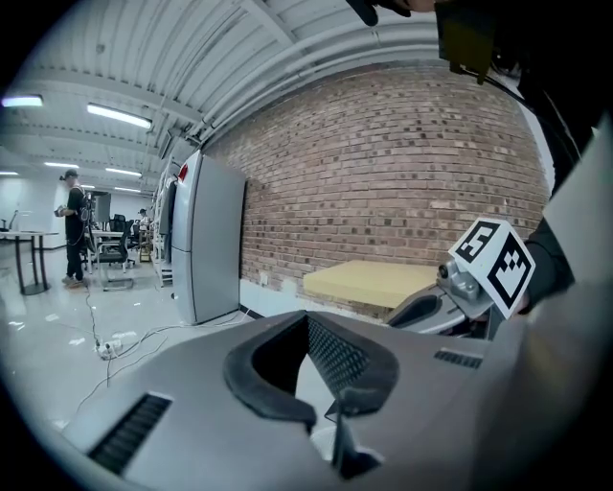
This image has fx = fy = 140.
Along the camera's viewing axis, the spot at x=282, y=305 is 1.23 m out.
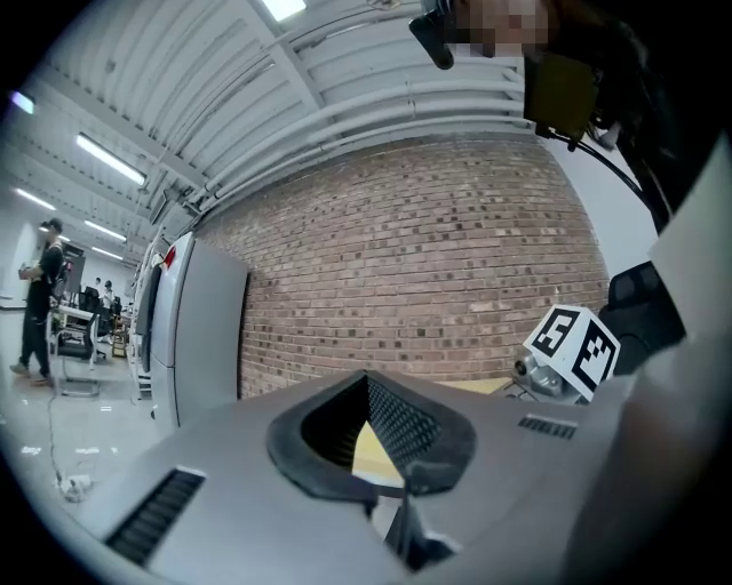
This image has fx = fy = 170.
Along the camera's viewing axis, the spot at x=392, y=227 is 1.05 m out.
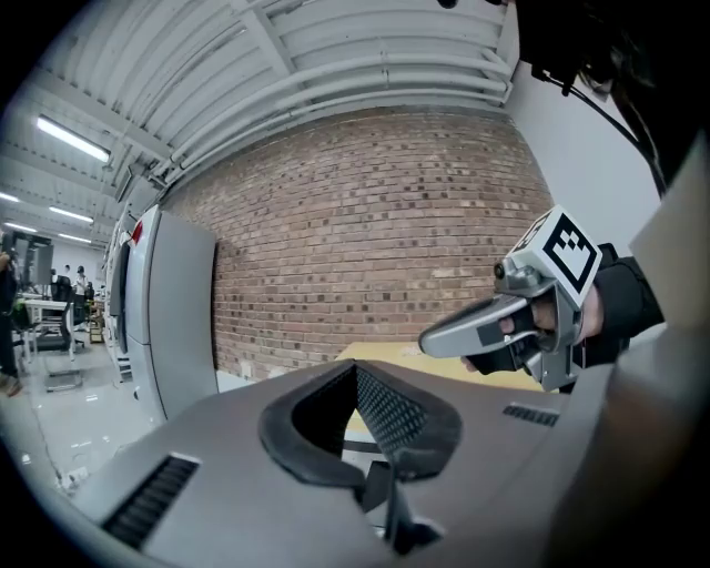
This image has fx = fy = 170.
Along the camera's viewing axis, the spot at x=391, y=342 is 0.87 m out.
